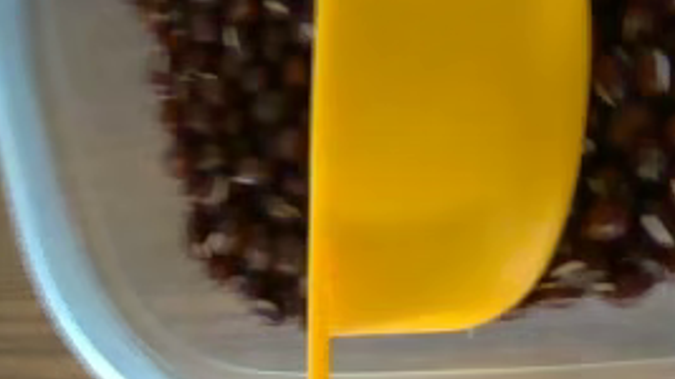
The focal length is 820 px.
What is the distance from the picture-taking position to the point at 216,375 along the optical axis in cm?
12.8

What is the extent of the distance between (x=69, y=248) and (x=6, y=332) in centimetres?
14.7

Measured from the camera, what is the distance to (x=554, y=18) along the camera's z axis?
101mm

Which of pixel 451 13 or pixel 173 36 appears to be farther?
pixel 173 36

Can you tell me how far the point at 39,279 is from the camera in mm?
136

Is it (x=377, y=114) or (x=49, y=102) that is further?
(x=49, y=102)

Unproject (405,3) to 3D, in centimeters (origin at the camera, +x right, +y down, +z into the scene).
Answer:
(0.8, -2.1, 9.6)

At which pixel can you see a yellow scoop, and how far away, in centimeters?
[443, 74], 9.6 centimeters

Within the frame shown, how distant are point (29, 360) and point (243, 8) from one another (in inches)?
6.52

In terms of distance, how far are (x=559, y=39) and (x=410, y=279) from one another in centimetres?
3.4

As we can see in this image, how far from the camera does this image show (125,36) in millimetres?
148

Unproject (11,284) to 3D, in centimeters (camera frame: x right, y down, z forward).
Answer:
(-10.3, 3.0, 25.7)

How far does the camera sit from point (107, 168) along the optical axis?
14.3 centimetres

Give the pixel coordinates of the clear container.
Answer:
[112,329]

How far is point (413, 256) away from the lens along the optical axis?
9.8cm

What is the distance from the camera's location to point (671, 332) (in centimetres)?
14.9

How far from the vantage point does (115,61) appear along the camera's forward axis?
147 mm

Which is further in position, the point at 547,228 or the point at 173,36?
the point at 173,36
